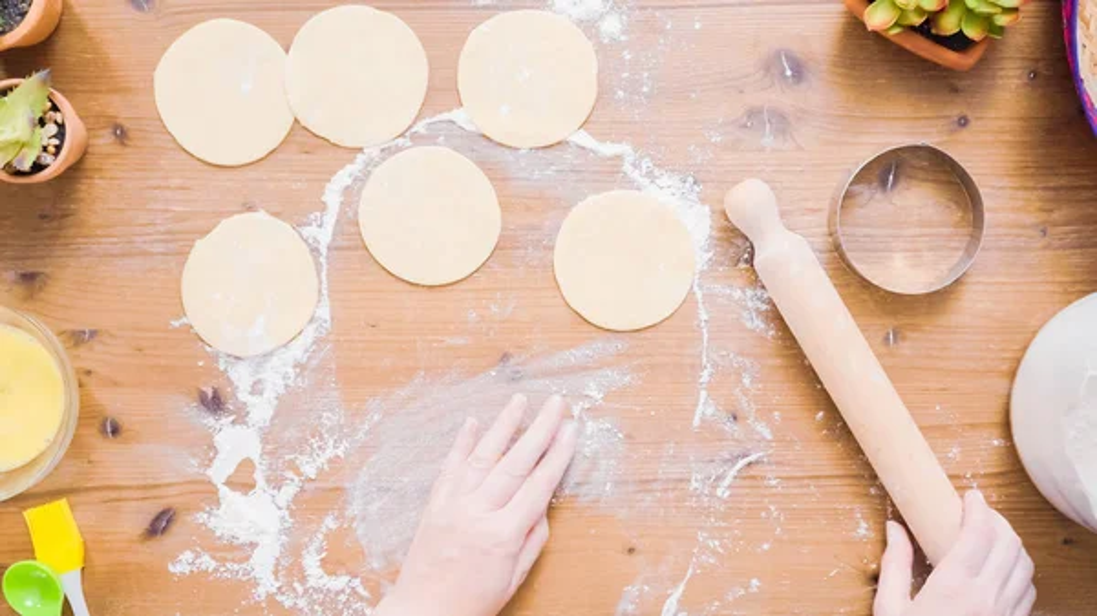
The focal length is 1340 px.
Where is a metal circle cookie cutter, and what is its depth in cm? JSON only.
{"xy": [887, 185], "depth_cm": 96.4}
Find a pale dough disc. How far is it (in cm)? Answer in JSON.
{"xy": [249, 286], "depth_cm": 95.4}
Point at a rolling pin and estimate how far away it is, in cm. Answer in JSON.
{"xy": [849, 370], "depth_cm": 91.0}
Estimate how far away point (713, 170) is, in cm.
96.4
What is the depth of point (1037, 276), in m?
0.963
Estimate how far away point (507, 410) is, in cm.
94.5
